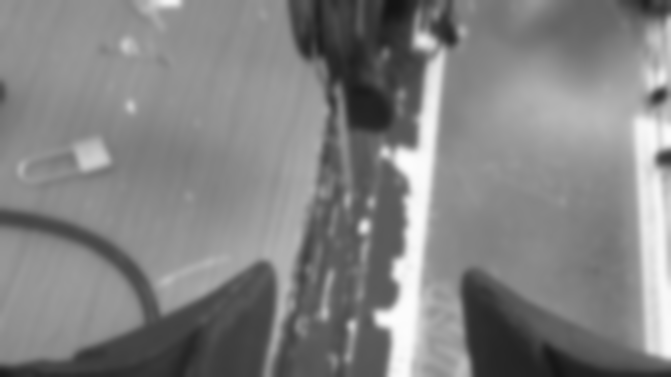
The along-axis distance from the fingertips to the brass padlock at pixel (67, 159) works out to 22.0 centimetres.
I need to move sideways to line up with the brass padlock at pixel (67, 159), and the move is 27.8 centimetres to the left.
